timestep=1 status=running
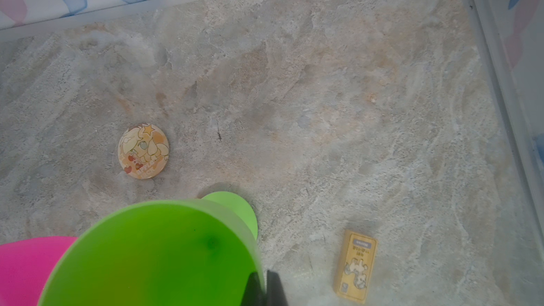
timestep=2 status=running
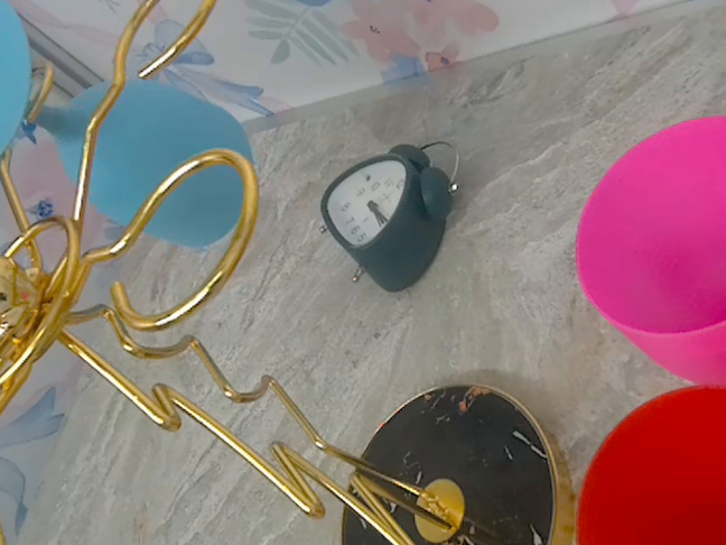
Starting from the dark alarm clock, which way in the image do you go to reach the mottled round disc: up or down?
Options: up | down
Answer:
down
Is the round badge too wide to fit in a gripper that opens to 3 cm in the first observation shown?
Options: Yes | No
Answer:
Yes
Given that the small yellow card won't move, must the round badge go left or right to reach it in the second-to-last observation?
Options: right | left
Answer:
right
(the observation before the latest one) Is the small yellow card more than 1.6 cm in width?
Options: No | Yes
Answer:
Yes
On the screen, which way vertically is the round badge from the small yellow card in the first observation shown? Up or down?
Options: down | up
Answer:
up
